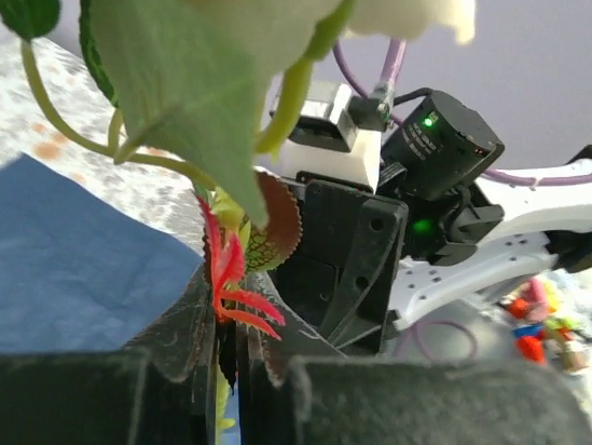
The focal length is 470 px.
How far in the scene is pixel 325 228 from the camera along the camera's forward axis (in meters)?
0.266

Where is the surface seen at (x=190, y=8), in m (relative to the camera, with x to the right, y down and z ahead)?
(-0.016, -0.033, 0.070)

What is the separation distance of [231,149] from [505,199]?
1.354ft

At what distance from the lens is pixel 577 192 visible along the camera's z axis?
481 millimetres

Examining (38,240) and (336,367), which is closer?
(336,367)

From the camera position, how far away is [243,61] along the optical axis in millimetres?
74

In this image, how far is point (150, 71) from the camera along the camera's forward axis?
78mm

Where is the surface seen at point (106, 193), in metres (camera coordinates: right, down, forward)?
(-0.294, -0.044, 0.687)

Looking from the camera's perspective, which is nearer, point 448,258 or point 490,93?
point 448,258

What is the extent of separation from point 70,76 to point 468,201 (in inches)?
29.55

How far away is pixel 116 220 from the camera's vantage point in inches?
26.02

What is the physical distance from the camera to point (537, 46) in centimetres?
69.8

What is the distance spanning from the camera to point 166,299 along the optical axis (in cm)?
61.8

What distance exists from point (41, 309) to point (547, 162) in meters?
0.804

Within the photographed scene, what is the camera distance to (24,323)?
0.513m

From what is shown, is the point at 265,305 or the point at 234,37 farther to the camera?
the point at 265,305

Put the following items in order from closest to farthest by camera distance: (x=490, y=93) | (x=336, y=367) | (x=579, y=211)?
(x=336, y=367) < (x=579, y=211) < (x=490, y=93)

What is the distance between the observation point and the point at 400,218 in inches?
9.81

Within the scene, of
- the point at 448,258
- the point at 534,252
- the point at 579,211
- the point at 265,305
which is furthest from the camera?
the point at 534,252

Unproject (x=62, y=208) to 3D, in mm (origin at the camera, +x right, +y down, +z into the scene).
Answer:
(-338, -19, 634)

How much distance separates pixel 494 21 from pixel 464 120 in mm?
441

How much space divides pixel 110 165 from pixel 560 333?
2.764 ft

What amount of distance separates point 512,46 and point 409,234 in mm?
468
